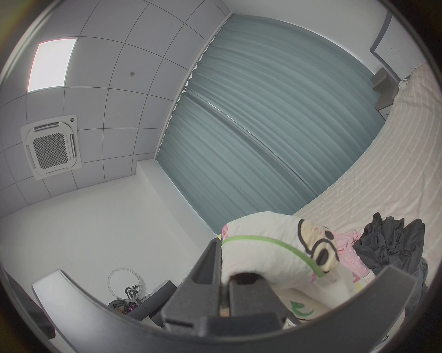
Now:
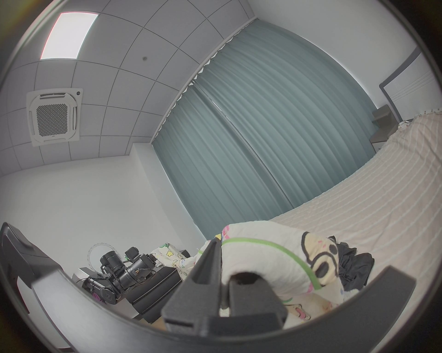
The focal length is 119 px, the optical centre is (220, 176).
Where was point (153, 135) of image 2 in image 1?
[155, 150]
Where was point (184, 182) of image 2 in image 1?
[195, 191]
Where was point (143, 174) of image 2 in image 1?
[152, 191]
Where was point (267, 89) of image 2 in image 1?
[262, 79]
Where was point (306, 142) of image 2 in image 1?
[315, 123]
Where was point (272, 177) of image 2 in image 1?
[287, 168]
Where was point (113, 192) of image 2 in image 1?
[125, 214]
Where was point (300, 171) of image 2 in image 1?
[315, 155]
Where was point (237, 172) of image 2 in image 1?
[250, 170]
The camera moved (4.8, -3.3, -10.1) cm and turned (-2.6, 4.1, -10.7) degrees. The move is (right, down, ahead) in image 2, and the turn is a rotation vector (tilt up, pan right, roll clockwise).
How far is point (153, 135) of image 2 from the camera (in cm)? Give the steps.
Same point in image 1: (155, 150)
Lens distortion: too large to triangulate
Estimated depth ~ 240.4 cm
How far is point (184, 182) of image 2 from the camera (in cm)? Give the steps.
Same point in image 1: (195, 191)
Lens distortion: small
Corrected for the turn = (195, 191) rotated by (2.6, -4.1, 10.7) degrees = (184, 180)
Parallax in y = 180 - 182 = -2 px, too small to triangulate
Estimated depth ~ 217.1 cm
